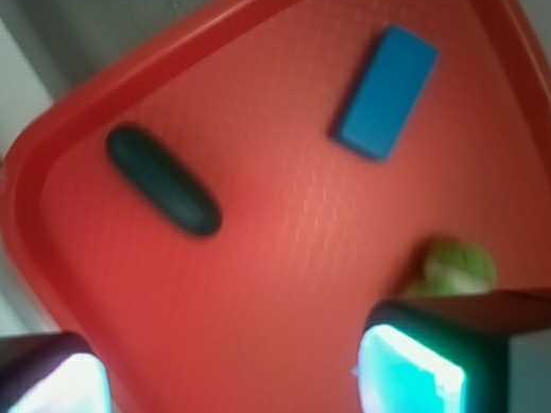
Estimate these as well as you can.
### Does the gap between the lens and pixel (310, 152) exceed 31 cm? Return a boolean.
false

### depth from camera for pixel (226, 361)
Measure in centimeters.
19.5 cm

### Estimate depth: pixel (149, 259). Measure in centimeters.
18.5 cm

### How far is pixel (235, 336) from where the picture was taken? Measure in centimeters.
19.5 cm

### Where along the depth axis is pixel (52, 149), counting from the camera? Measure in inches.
6.6 in

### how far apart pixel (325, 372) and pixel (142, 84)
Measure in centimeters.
18.9 cm

